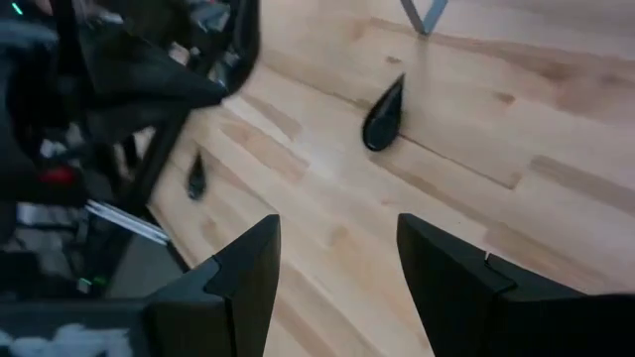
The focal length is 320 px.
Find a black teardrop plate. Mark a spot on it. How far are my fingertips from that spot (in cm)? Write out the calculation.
Where the fingertips would meet: pixel (347, 230), depth ≈ 10.9 cm
Black teardrop plate: pixel (382, 123), depth ≈ 39.7 cm
Ahead = object depth - fingertip depth = 39.7 - 10.9 = 28.8 cm
Right of the fingertips ≈ 7.1 cm
Down from the fingertips ≈ -8.3 cm
Total distance = √(ahead² + right² + down²) = √(28.8² + 7.1² + (-8.3)²) = 30.8 cm
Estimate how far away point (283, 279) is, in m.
0.453
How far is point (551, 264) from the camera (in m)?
0.290
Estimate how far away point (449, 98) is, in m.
0.369
